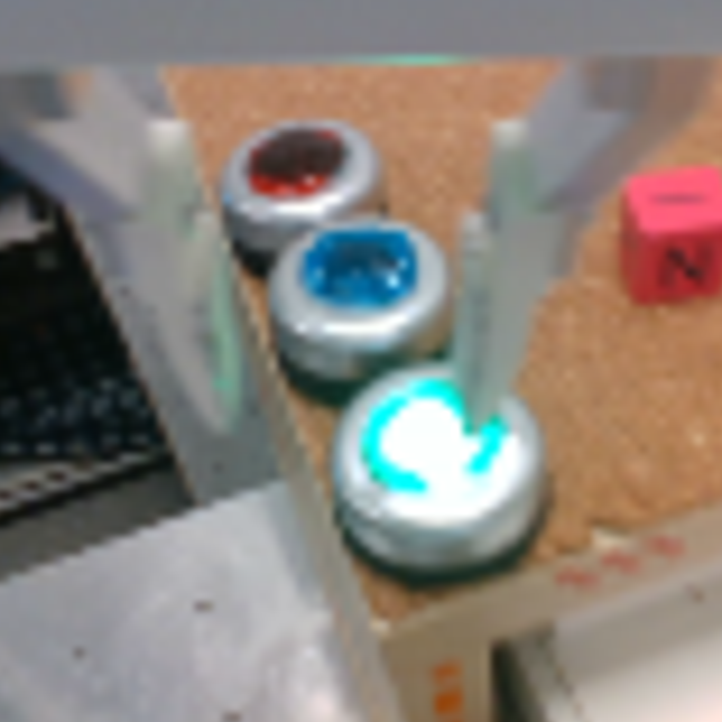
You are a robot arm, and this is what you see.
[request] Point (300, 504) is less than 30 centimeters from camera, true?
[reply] nope
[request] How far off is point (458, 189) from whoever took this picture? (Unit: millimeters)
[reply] It's roughly 433 millimeters from the lens.
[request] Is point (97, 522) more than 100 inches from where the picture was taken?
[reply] nope
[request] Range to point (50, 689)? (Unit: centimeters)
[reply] Maybe 77.5 centimeters.
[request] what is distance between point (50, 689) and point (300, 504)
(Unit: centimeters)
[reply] 40.7 centimeters
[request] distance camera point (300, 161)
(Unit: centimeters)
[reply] Somewhere near 39.4 centimeters.
